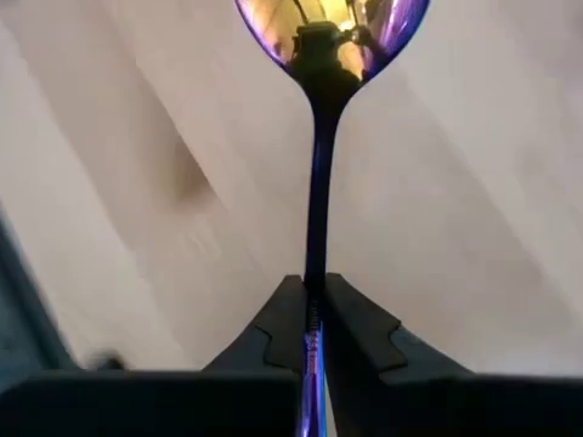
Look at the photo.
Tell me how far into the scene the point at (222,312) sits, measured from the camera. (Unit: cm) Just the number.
16.4
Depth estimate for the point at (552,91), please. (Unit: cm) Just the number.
16.3
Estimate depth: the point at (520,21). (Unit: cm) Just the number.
16.6
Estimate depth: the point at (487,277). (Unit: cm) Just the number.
15.8
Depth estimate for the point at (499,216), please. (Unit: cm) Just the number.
16.0
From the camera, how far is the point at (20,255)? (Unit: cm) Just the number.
17.1
